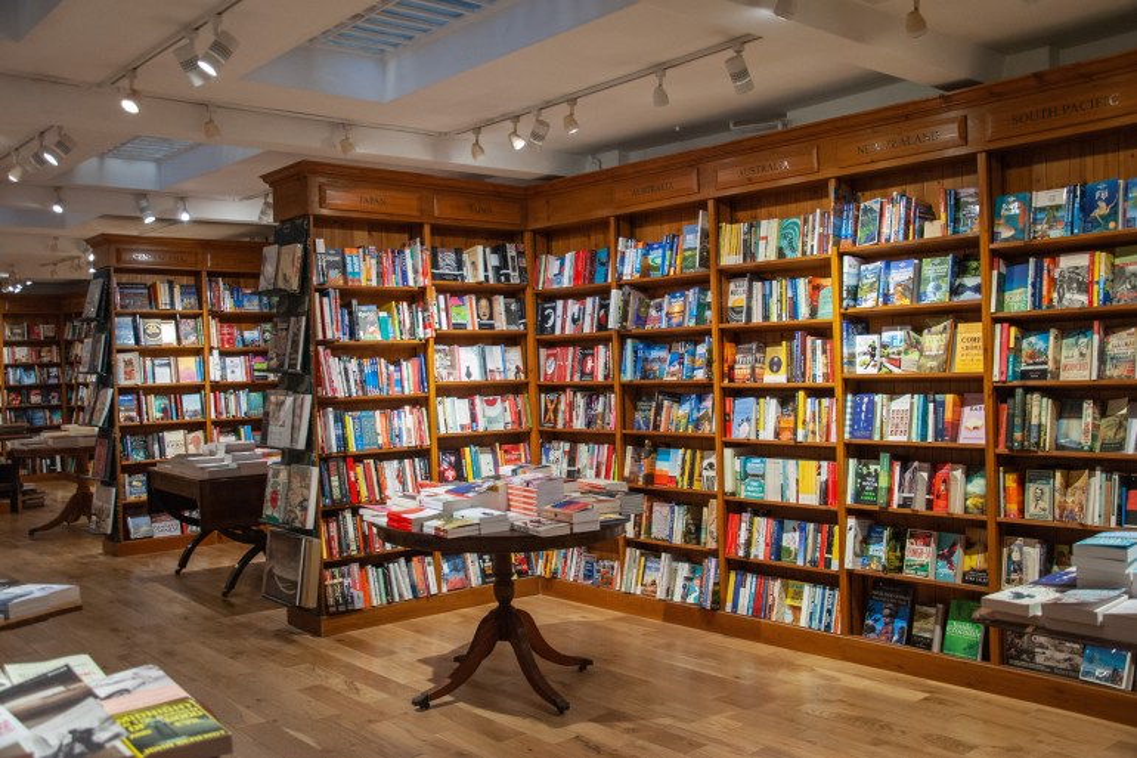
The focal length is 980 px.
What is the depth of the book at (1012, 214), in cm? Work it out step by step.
Endpoints: (1012, 193), (1012, 241)
Actual size: about 22.5 cm
Size in the image = 241 - 193 = 48 px
Depth = focal length * actual size / size in the image = 980 * 22.5 / 48 = 459.4 cm
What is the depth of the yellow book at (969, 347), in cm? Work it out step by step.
Endpoints: (968, 322), (967, 373)
Actual size: about 24.7 cm
Size in the image = sqrt((968 - 967)^2 + (373 - 322)^2) = 51 px
Depth = focal length * actual size / size in the image = 980 * 24.7 / 51 = 474.6 cm
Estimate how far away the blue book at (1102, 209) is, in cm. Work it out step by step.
Endpoints: (1102, 180), (1101, 231)
Actual size: about 22.7 cm
Size in the image = sqrt((1102 - 1101)^2 + (231 - 180)^2) = 51 px
Depth = focal length * actual size / size in the image = 980 * 22.7 / 51 = 436.2 cm
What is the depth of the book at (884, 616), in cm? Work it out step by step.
Endpoints: (894, 581), (882, 641)
Actual size: about 31.8 cm
Size in the image = sqrt((894 - 882)^2 + (641 - 581)^2) = 61 px
Depth = focal length * actual size / size in the image = 980 * 31.8 / 61 = 510.9 cm
